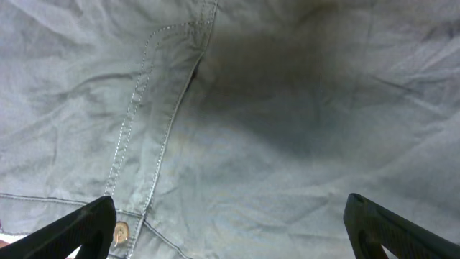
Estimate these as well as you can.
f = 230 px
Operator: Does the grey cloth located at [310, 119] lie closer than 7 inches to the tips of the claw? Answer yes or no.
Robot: Yes.
